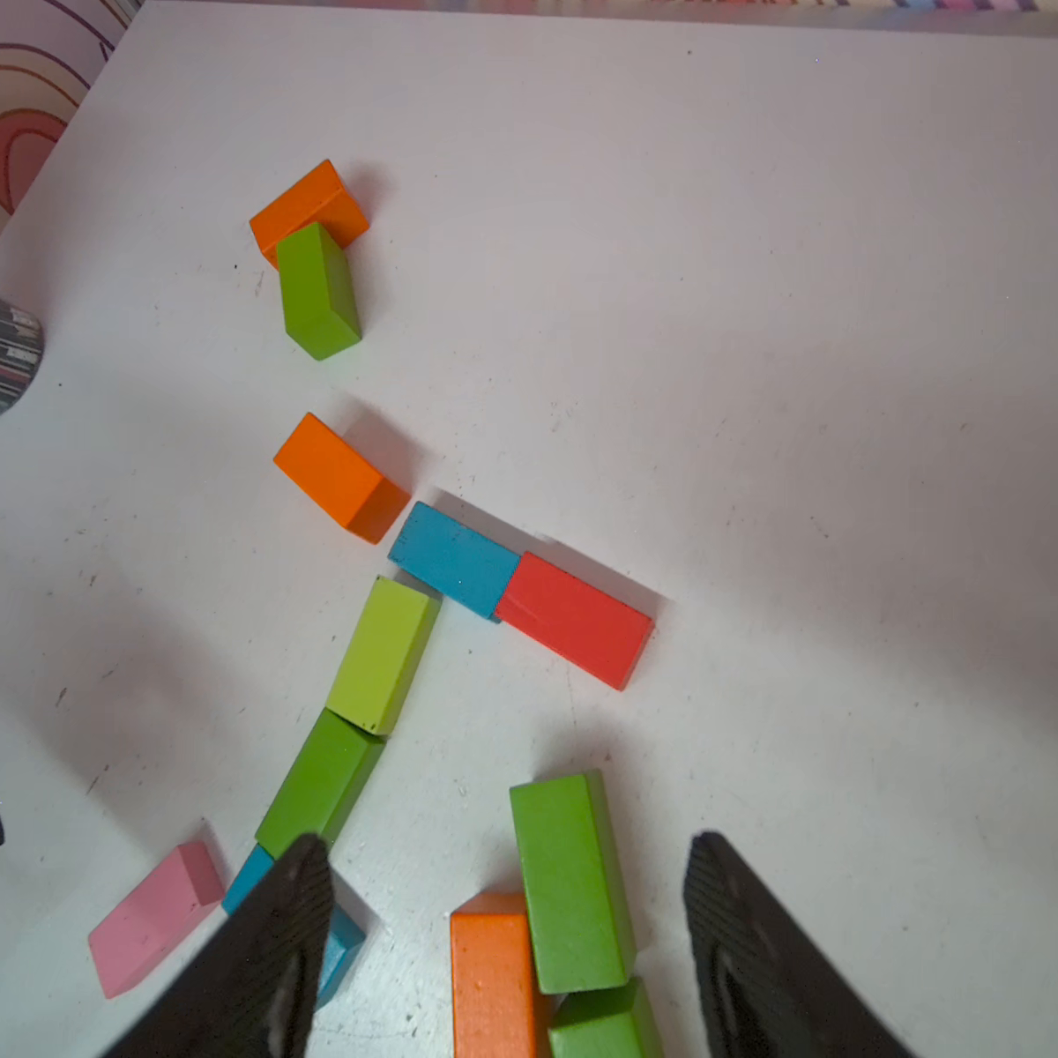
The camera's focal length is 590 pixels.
The pink block at (x=145, y=927): how wide? A rough figure will do.
I'd estimate 3 cm.
From this photo, how wide is the orange block at (x=316, y=457)? A rough figure will do.
Something like 3 cm.
Do you know how wide the green block at (x=569, y=857) is? A rough figure will do.
Maybe 3 cm.
